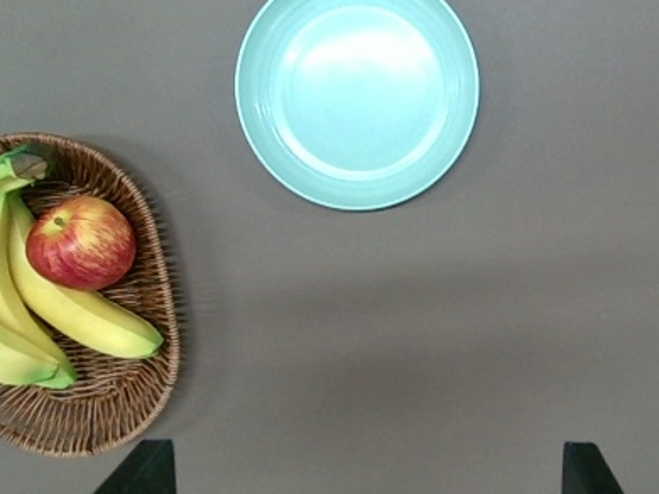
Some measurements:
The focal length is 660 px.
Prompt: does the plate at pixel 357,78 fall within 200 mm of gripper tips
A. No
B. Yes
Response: A

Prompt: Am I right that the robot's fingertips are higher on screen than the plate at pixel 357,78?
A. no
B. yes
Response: A

